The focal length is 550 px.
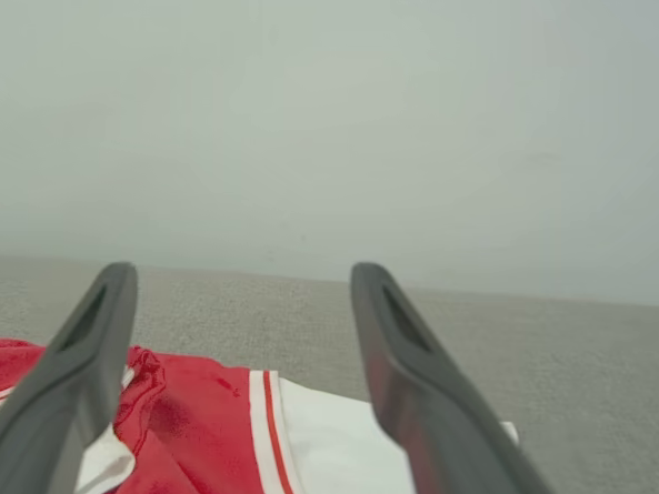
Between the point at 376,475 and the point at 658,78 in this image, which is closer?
the point at 376,475

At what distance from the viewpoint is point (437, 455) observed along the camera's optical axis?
75 mm

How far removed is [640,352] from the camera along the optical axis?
378 mm

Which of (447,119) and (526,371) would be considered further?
(447,119)

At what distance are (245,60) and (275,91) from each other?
1.67 inches

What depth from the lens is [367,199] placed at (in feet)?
1.91

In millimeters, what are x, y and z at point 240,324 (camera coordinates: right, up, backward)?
(-62, -54, -375)

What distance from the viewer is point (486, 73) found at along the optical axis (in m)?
0.53

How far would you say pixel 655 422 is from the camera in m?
0.31

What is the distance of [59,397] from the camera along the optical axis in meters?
0.07

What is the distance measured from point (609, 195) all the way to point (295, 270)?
31.6cm

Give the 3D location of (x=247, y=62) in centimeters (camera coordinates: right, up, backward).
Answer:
(-8.2, 18.3, -53.6)

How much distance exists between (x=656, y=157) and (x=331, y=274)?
0.32 m

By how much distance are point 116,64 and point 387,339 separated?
548 mm

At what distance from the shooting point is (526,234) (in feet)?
1.92

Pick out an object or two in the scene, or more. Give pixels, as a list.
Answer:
- garment (197,475)

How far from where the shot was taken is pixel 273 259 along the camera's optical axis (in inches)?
24.20

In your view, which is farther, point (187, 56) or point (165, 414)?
point (187, 56)
